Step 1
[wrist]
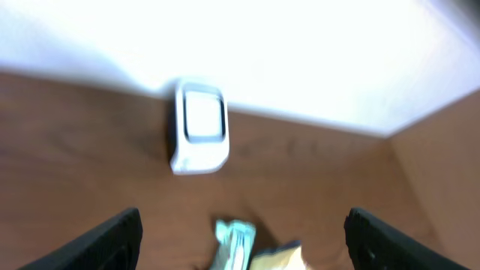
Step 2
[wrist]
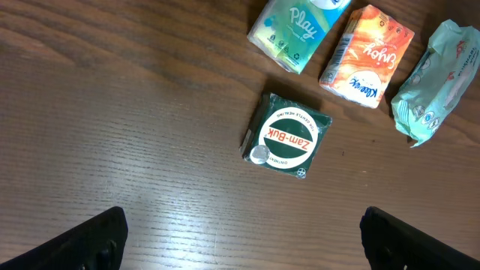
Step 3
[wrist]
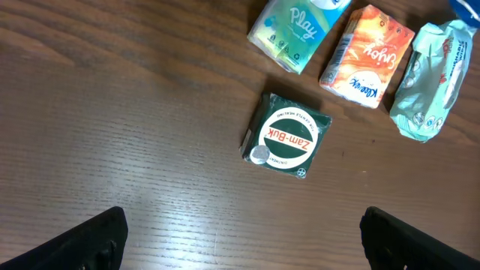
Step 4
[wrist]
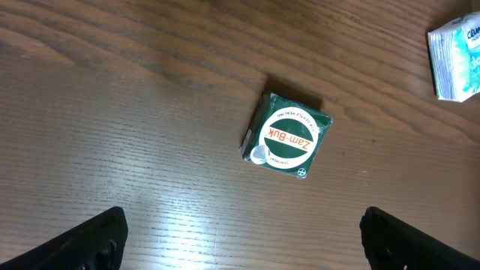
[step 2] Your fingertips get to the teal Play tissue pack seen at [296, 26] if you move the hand 0.042 meters right, 0.066 meters up and 0.129 meters forward.
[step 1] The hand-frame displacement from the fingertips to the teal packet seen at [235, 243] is 0.009 meters left, 0.212 meters down and 0.166 meters forward.
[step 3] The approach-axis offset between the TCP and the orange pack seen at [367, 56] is 0.142 meters.
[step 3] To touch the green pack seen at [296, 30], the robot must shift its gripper 0.042 meters right, 0.062 meters up and 0.129 meters forward.
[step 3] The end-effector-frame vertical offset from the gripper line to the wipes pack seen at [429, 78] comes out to 0.019 meters up.
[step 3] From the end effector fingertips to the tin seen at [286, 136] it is 0.123 meters.
